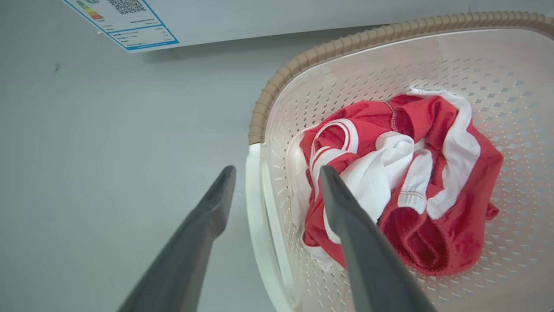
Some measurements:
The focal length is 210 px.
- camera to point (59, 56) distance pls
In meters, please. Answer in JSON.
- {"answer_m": 0.296}
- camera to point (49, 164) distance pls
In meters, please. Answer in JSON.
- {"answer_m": 0.287}
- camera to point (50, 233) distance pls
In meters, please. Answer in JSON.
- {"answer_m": 0.279}
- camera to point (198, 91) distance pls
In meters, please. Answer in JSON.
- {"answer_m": 0.302}
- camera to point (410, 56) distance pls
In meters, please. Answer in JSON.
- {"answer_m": 0.172}
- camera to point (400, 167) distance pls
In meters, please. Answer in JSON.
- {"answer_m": 0.207}
